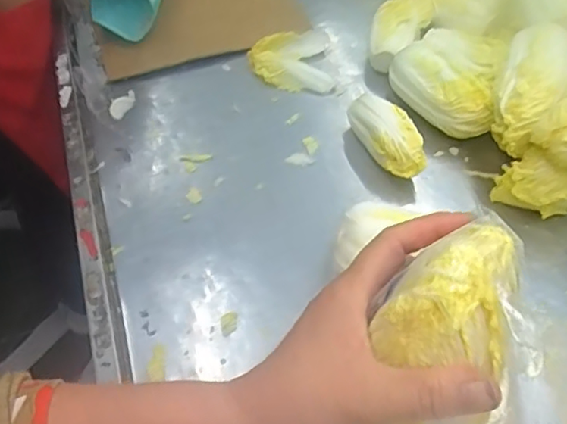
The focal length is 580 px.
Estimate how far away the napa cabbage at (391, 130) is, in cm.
62.3
